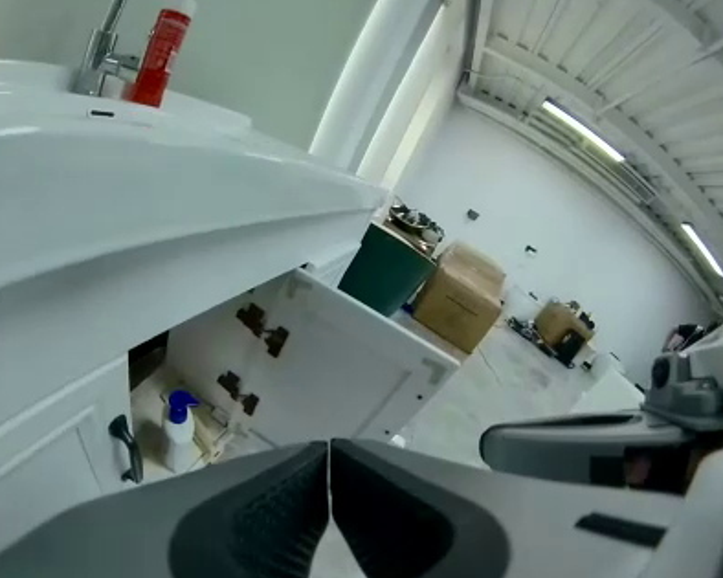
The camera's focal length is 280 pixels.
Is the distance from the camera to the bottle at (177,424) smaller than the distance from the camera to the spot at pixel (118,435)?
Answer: no
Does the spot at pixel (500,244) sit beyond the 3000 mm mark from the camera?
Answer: yes
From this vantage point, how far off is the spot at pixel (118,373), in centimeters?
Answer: about 15.1 cm
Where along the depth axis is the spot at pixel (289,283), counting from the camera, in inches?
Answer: about 16.1 in
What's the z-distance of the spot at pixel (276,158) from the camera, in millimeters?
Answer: about 168 mm
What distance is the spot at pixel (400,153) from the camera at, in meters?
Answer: about 3.177 m
